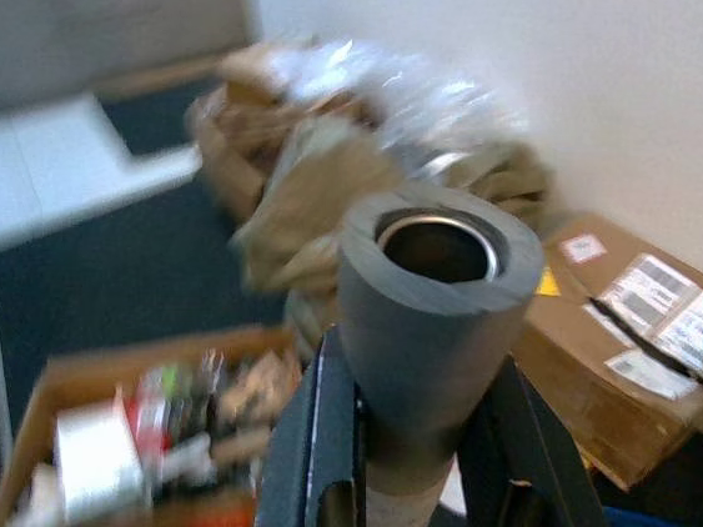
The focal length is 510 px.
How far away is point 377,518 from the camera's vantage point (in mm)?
101

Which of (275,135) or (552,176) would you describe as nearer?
(552,176)

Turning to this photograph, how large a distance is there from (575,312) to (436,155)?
0.39 m

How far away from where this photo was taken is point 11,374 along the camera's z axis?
1.15m

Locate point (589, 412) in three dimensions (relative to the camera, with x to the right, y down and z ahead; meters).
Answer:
(0.374, 0.234, 0.765)

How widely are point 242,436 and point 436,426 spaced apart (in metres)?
0.89

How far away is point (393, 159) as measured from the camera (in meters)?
1.01

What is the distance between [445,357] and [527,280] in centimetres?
1.5

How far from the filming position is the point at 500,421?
72 millimetres

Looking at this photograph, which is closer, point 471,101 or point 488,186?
point 488,186

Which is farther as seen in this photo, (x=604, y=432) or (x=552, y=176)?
(x=552, y=176)

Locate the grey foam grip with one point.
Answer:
(440, 294)

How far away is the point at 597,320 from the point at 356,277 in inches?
34.09

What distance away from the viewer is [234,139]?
4.072 ft

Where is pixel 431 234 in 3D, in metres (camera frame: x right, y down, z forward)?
(0.012, -0.004, 0.077)

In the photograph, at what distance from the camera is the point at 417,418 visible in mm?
74

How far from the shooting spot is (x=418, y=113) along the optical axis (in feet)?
3.38

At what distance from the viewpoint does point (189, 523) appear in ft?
2.50
